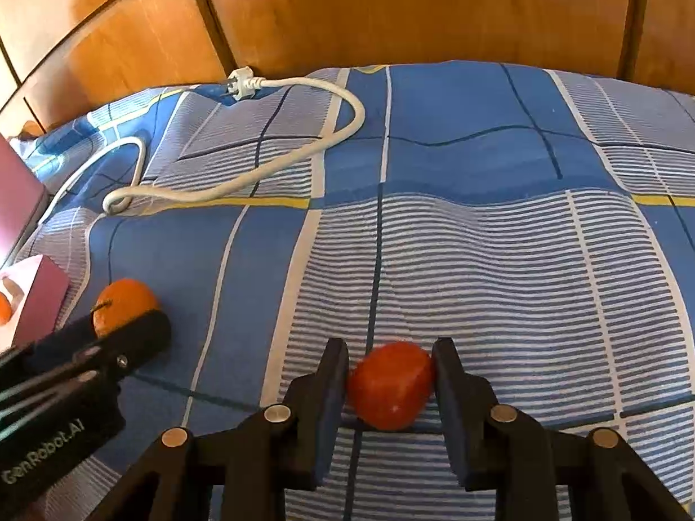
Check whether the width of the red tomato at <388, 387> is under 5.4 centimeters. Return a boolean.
true
